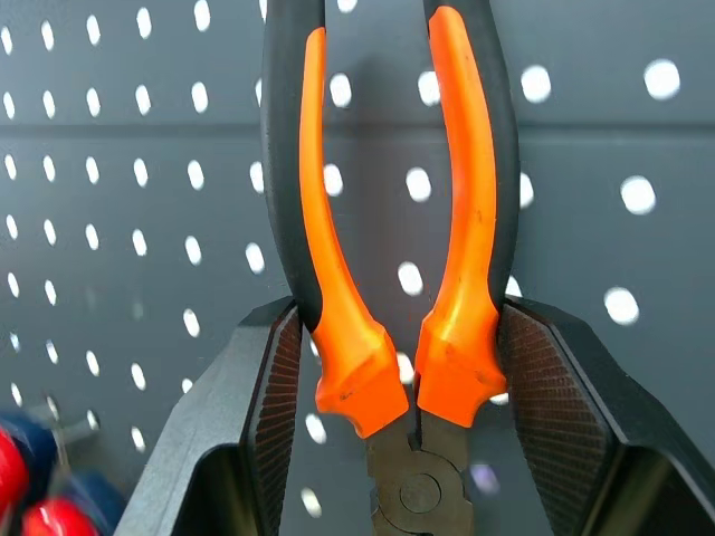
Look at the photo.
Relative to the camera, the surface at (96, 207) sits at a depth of 155 millimeters.
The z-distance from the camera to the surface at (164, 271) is 146 millimeters.
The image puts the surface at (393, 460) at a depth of 102 millimeters.
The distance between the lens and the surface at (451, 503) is 102 millimeters.
